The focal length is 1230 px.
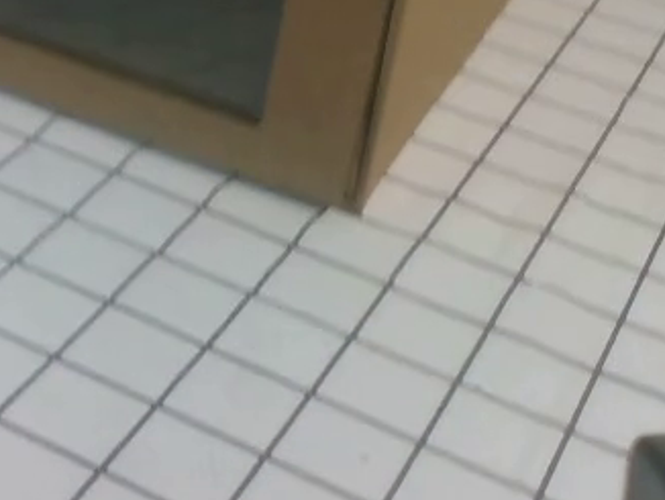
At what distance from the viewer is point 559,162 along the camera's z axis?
64.2 cm

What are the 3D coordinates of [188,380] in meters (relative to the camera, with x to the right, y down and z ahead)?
(-0.057, 0.052, 0.484)

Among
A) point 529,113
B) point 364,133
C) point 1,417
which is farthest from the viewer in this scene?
point 529,113

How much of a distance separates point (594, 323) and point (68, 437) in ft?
0.771

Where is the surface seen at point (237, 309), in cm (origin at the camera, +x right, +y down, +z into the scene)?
(-4.0, 2.5, 52.1)

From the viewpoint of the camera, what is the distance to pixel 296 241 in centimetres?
56.2

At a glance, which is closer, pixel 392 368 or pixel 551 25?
pixel 392 368

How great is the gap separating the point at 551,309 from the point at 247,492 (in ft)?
0.578

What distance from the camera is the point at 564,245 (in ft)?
1.927

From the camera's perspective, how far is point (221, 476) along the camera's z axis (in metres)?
0.449

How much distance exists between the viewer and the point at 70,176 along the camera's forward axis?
577 millimetres

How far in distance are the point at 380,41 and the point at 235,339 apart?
0.460ft

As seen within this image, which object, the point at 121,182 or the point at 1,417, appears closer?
the point at 1,417

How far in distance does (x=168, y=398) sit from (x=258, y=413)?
3.5cm

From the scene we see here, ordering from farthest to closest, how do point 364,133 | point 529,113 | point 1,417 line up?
point 529,113 > point 364,133 > point 1,417

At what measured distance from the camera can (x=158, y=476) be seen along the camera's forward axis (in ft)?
1.458

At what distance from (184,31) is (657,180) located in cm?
25.3

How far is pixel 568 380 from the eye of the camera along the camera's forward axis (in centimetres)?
51.6

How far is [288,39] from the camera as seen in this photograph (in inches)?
21.35

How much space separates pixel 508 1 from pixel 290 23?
273mm

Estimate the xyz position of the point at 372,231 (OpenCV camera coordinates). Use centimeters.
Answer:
(1.8, -0.9, 57.5)

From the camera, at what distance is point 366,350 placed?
51.3 cm
